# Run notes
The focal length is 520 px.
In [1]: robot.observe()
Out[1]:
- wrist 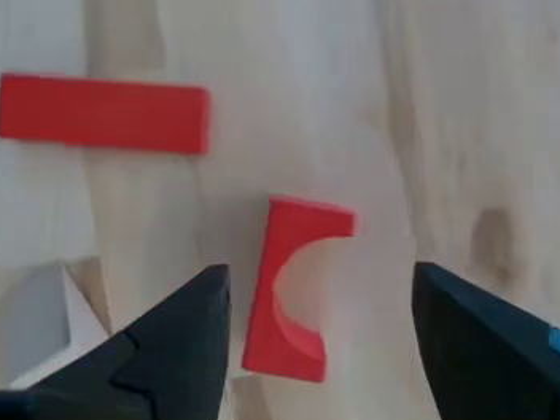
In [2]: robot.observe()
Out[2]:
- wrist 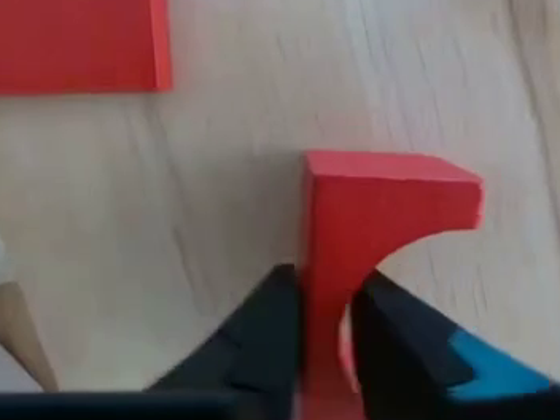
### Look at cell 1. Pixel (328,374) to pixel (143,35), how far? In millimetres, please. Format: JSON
{"estimate_mm": 152}

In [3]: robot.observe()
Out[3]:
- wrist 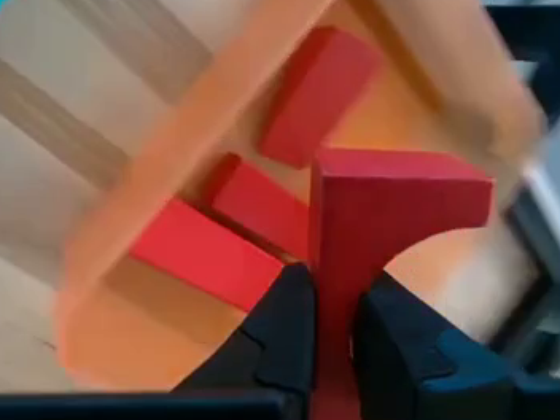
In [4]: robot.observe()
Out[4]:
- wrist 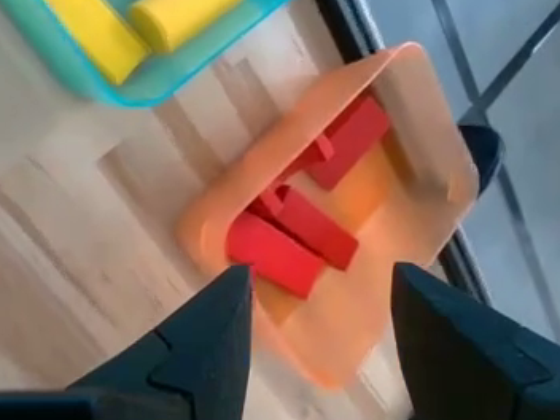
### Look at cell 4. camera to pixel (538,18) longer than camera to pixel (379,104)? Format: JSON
{"estimate": true}

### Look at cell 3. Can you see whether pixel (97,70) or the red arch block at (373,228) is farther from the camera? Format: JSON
{"estimate": "pixel (97,70)"}

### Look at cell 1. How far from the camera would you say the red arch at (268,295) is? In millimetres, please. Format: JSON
{"estimate_mm": 186}

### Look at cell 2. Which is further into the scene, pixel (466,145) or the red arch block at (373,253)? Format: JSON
{"estimate": "pixel (466,145)"}

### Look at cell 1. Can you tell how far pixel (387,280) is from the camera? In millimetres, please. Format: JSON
{"estimate_mm": 206}

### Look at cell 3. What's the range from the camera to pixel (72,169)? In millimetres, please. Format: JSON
{"estimate_mm": 201}

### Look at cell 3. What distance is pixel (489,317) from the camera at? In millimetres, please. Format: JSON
{"estimate_mm": 364}

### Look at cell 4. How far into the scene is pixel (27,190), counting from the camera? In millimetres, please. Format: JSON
{"estimate_mm": 248}

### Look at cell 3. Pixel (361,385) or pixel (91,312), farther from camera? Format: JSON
{"estimate": "pixel (91,312)"}

